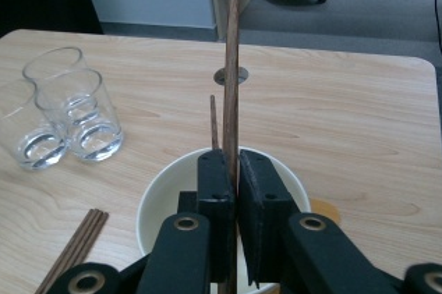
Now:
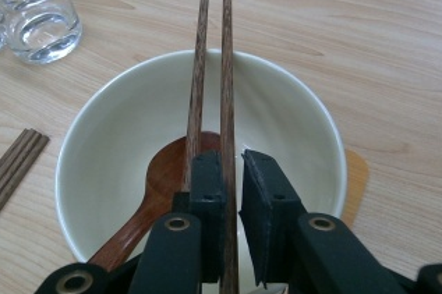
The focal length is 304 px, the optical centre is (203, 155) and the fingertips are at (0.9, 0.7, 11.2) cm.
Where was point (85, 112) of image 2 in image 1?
[148, 191]
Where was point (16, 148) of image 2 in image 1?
[86, 223]
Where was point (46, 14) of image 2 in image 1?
[97, 126]
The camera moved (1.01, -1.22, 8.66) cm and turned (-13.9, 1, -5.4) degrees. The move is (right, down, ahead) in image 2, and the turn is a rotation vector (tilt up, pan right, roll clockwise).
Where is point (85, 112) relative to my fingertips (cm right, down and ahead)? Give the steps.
Match in image 1: (148, 191)
Lens distortion: small
Without the rotation = (148, 191) rotated by (13.9, -1, 5.4) degrees = (143, 111)
Disparity in x = 143 − 85 = 58 px
Pixels from centre = 143 − 203 = -60 px
Depth = (focal length × move right − pixels from centre × move ahead) / disparity = (304 × 1.01 − (-60) × 8.66) / 58 = (307.04 − (-519.6)) / 58 = 826.64 / 58 = 14.3 cm
Right of the camera = (x − centre x) × depth / focal length = (85 − 203) × 14.3 / 304 = -5.6 cm
Down from the camera = (y − centre y) × depth / focal length = (112 − 155) × 14.3 / 304 = -2.0 cm
Offset = (right, down, depth) − fingertips = (-5.6, -2.0, 14.3) − (0.9, 0.7, 11.2) = (-6.5, -2.7, 3.1) cm
Between the fingers? no
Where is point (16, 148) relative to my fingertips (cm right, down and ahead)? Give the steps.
Match in image 1: (86, 223)
Lens distortion: small
Without the rotation = (86, 223) rotated by (13.9, -1, 5.4) degrees = (80, 137)
Disparity in x = 80 − 16 = 64 px
Pixels from centre = 80 − 203 = -123 px
Depth = (focal length × move right − pixels from centre × move ahead) / disparity = (304 × 1.01 − (-123) × 8.66) / 64 = (307.04 − (-1065.18)) / 64 = 1372.22 / 64 = 21.4 cm
Right of the camera ≈ -13.4 cm
Down from the camera ≈ -0.5 cm
Offset = (right, down, depth) − fingertips = (-13.4, -0.5, 21.4) − (0.9, 0.7, 11.2) = (-14.3, -1.2, 10.2) cm
Between the fingers? no
